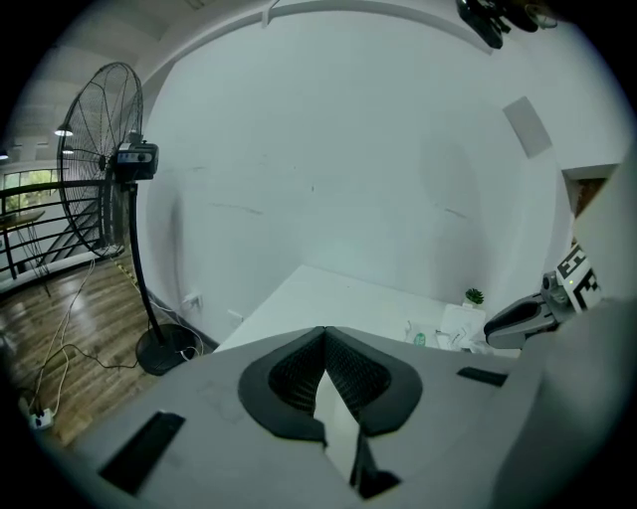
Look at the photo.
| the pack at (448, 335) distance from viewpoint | 7.4 in |
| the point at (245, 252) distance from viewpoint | 21.3 in |
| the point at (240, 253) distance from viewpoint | 21.5 in |
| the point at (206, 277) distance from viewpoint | 24.3 in |
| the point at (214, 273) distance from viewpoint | 23.6 in |
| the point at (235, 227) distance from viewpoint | 20.8 in |
